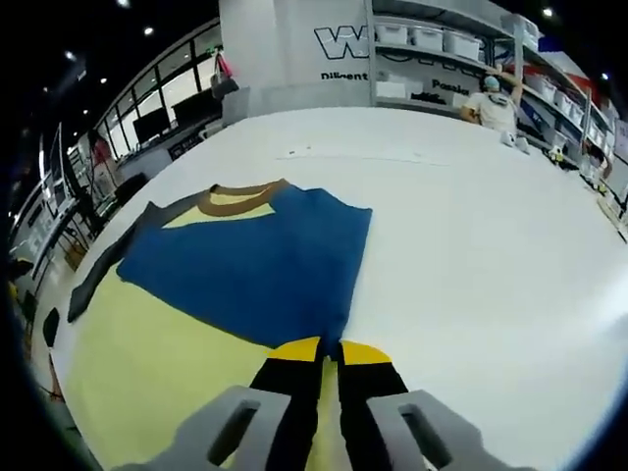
Question: Quick one: depth of point (x=497, y=186)?
[1] 24 cm [2] 11 cm
Answer: 1

Question: Quick one: depth of point (x=242, y=101)?
[1] 102 cm [2] 156 cm
Answer: 2

Question: Quick one: depth of point (x=219, y=313)?
[1] 8 cm [2] 13 cm [3] 5 cm
Answer: 2

Question: Quick one: depth of point (x=436, y=199)?
[1] 22 cm [2] 15 cm
Answer: 1

Question: Quick one: depth of point (x=465, y=149)?
[1] 35 cm [2] 75 cm
Answer: 1

